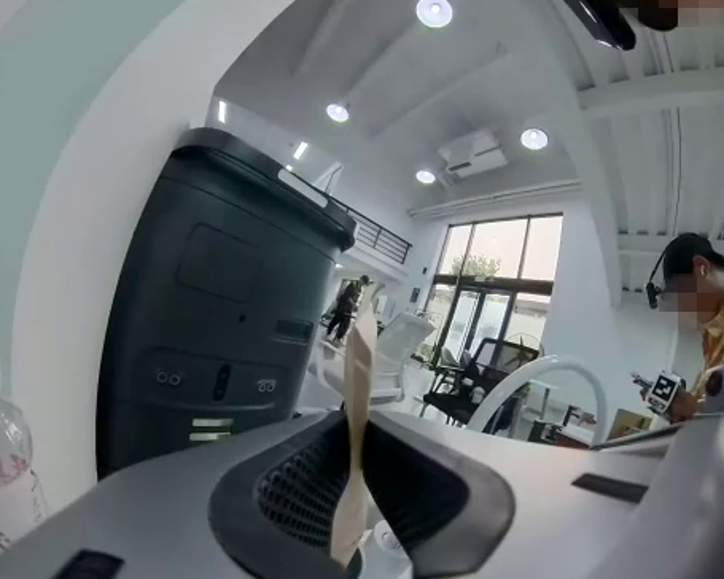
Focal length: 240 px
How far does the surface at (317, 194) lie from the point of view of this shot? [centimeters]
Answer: approximately 48.5 centimeters
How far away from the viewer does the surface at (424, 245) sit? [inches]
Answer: approximately 265.6 inches
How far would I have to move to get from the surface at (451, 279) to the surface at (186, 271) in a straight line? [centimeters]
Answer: approximately 623.9 centimeters
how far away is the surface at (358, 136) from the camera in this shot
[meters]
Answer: approximately 5.345 meters
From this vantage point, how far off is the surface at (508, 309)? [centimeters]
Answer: approximately 465.3 centimeters
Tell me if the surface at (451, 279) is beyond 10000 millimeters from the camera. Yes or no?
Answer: no
